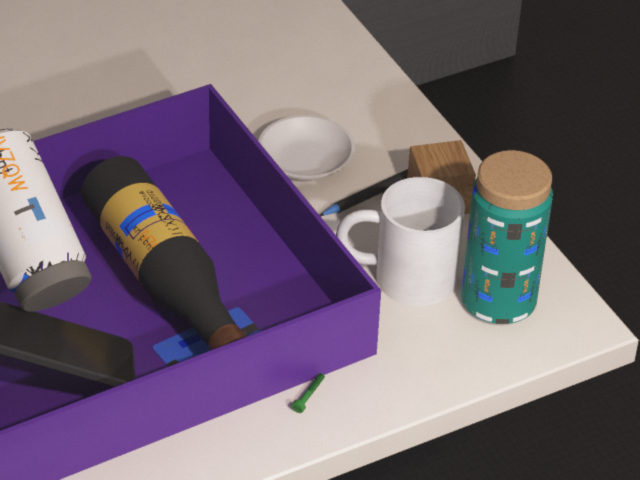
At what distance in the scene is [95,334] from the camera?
5.225 feet

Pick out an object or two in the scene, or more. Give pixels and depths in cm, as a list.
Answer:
- bowl (308, 146): 182.4 cm
- bolt (301, 402): 158.2 cm

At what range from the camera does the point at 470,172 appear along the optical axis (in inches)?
68.40

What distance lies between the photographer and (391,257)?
65.23 inches

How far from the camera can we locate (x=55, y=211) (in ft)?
5.152

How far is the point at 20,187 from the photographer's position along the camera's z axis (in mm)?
1564

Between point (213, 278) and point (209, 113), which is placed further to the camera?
point (209, 113)

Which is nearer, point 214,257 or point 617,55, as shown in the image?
point 214,257

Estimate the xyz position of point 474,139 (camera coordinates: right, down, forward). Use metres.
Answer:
(0.242, -0.157, 3.083)

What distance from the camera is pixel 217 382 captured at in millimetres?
1554

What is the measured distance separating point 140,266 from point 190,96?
7.74 inches

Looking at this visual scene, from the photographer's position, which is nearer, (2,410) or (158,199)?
(2,410)

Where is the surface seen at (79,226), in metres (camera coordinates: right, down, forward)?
(-0.212, -0.012, 1.737)

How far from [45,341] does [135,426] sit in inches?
3.86

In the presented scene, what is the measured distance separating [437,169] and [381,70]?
0.211m

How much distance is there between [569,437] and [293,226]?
1.041m

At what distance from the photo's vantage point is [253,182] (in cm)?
174.9

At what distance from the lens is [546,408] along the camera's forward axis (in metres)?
2.673
